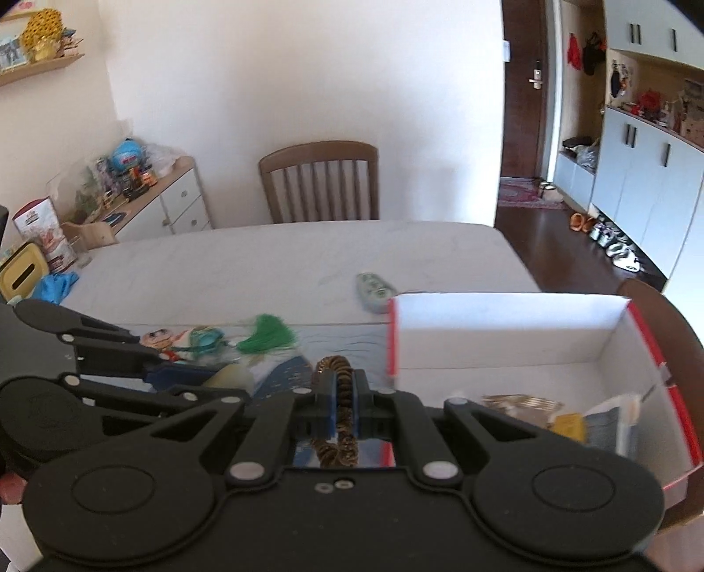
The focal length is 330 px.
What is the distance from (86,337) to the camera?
0.142 meters

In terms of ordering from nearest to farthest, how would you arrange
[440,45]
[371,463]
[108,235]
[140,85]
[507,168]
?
1. [371,463]
2. [108,235]
3. [440,45]
4. [140,85]
5. [507,168]

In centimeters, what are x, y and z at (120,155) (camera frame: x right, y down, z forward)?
(-94.6, -60.6, 103.6)

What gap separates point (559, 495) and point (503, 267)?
0.521 m

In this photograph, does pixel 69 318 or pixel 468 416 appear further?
pixel 69 318

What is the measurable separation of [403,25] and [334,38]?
10.11 inches

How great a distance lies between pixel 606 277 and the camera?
1.589 m

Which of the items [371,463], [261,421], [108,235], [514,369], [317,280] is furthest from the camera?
[108,235]

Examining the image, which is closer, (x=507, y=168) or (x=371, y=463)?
(x=371, y=463)

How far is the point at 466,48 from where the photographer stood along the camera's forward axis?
880mm

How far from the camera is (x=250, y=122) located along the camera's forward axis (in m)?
1.127

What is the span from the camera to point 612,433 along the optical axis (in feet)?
0.709

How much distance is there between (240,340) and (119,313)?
292 mm

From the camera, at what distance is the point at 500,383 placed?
0.337 m

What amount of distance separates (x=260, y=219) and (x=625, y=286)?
136.4cm

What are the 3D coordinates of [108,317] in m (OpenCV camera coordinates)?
(-0.457, 0.033, 0.509)

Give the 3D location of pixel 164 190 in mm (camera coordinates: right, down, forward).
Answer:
(-666, -403, 1024)

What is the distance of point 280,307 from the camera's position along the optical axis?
48.2cm

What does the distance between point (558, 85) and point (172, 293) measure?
3099mm

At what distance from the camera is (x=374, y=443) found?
305mm

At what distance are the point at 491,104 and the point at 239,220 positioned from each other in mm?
1194

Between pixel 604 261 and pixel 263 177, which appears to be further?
pixel 604 261

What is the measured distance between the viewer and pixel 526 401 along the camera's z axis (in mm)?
278
